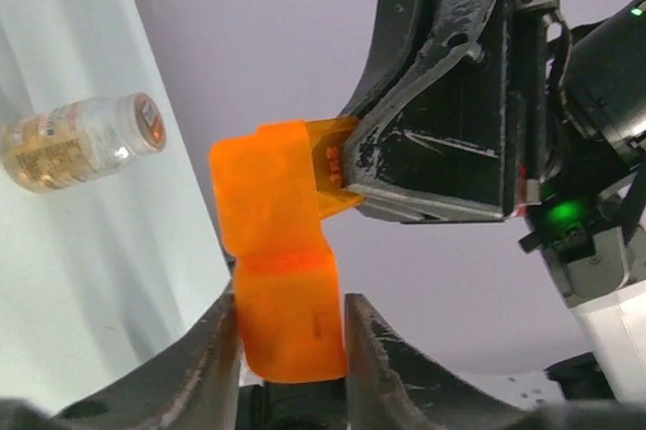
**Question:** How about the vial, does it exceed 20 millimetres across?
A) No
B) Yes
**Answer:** B) Yes

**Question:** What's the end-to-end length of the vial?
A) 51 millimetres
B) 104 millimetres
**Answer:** B) 104 millimetres

